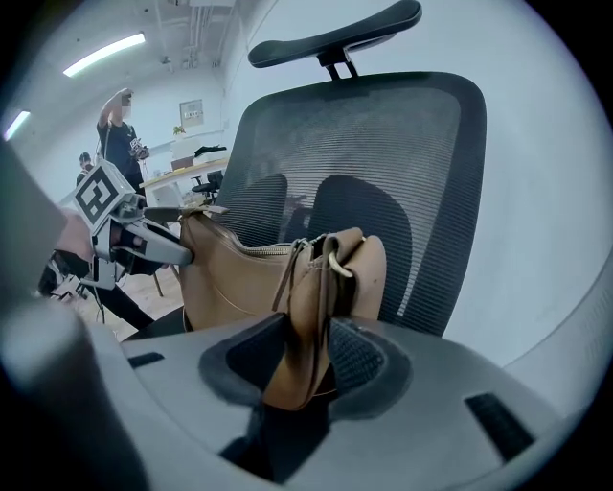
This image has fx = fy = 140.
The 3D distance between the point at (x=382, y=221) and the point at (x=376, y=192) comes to 36 mm.
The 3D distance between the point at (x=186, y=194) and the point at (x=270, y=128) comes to 3055 mm.
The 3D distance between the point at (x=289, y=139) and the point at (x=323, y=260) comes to 248 mm.
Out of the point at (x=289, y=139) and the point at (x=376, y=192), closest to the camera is the point at (x=376, y=192).
